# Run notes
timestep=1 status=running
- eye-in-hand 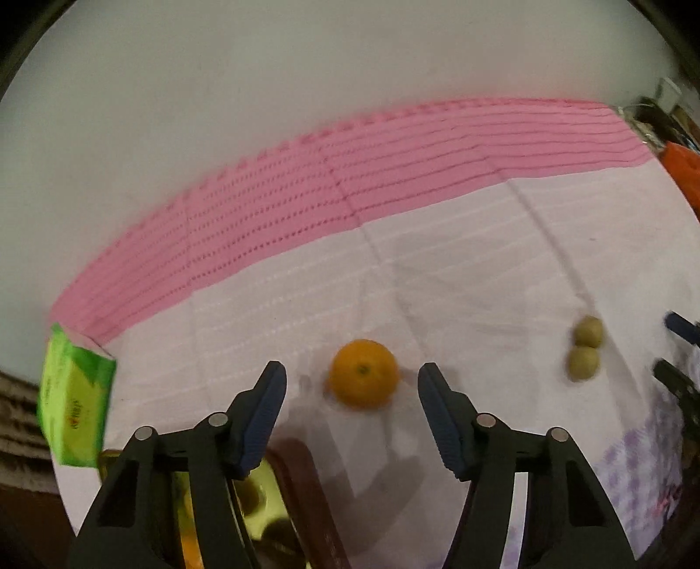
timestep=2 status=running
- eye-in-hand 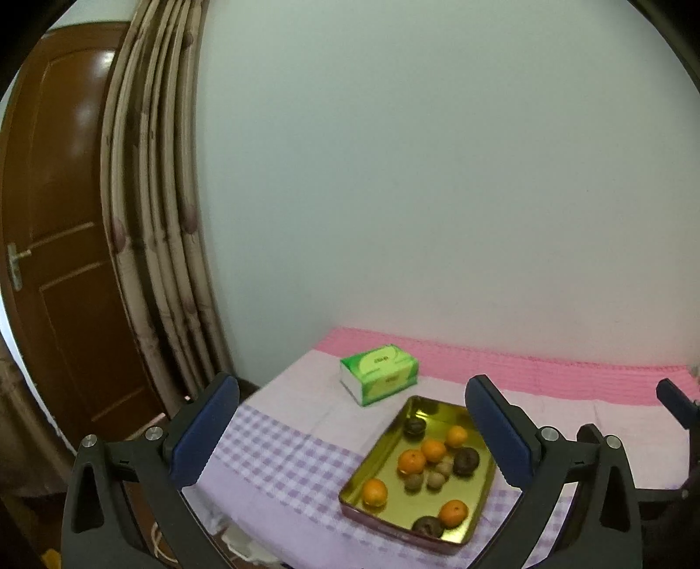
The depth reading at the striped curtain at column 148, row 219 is 78 cm.
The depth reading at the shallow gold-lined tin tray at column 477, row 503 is 26 cm.
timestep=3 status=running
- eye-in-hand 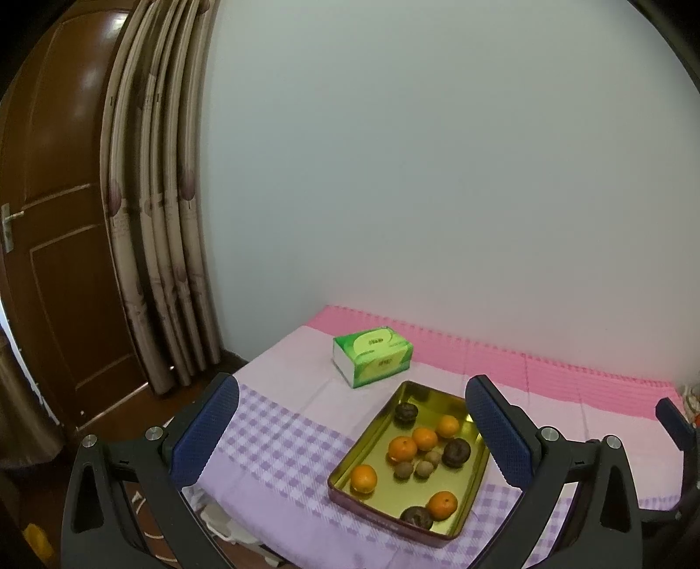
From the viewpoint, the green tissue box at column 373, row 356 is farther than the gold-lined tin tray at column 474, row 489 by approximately 23 cm.
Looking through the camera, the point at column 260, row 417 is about 40 cm away.
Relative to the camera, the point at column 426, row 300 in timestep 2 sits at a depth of 66 cm.
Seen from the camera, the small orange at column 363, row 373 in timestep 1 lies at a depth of 13 cm.
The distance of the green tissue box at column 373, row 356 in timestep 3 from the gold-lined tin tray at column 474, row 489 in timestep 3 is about 29 cm.
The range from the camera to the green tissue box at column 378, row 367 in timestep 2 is 50 cm.
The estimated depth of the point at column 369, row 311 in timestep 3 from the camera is 75 cm.
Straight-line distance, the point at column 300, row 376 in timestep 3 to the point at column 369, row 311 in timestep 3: 31 cm.
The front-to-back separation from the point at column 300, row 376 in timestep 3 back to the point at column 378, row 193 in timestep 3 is 11 cm.
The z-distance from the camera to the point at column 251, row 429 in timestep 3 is 38 cm.
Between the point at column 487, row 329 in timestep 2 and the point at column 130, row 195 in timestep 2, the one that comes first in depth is the point at column 487, row 329 in timestep 2.
